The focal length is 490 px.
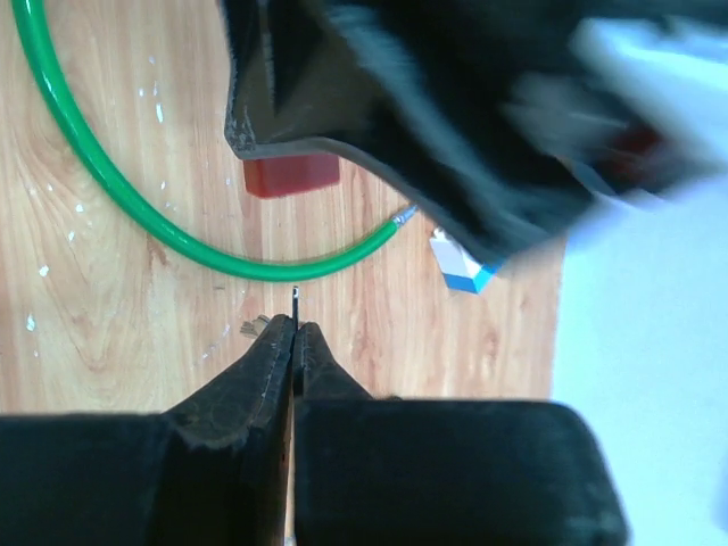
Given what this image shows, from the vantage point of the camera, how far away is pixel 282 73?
0.120m

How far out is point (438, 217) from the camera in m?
0.076

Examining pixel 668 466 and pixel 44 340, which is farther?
pixel 668 466

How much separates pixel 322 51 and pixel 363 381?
320 mm

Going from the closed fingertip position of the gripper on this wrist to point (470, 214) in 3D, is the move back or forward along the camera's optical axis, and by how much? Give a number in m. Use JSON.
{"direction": "back", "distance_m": 0.076}

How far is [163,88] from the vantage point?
25.0 centimetres

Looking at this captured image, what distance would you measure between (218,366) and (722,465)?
547 mm

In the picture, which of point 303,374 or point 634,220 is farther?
point 634,220

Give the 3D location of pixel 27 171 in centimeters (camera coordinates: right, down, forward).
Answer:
(-15.6, -4.7, 21.1)

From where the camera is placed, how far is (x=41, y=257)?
0.721 ft

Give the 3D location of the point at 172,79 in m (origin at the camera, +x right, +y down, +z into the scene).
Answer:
(-0.103, -0.105, 0.252)

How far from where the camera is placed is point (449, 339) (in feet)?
1.558

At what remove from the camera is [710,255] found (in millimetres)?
534

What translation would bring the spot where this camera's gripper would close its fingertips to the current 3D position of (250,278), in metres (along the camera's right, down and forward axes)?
(-0.049, -0.014, 0.150)

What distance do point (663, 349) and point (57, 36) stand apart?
0.626 meters

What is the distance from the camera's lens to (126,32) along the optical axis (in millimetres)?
233

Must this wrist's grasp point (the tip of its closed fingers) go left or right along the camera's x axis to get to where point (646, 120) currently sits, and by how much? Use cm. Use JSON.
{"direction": "right", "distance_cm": 5.3}

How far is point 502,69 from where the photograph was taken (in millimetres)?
68

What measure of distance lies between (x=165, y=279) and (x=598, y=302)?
1.720 feet

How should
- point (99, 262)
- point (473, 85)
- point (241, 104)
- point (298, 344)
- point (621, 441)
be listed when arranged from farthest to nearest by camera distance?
point (621, 441) → point (99, 262) → point (241, 104) → point (298, 344) → point (473, 85)

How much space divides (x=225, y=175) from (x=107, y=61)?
0.085 metres

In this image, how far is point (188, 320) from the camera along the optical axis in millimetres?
280

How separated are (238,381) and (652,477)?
0.654 metres

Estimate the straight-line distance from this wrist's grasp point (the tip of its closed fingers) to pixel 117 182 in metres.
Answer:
0.145

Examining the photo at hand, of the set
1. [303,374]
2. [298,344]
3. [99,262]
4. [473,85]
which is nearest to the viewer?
[473,85]

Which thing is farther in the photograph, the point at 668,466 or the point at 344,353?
the point at 668,466

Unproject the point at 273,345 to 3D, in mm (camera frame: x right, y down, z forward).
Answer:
(-23, 18, 119)
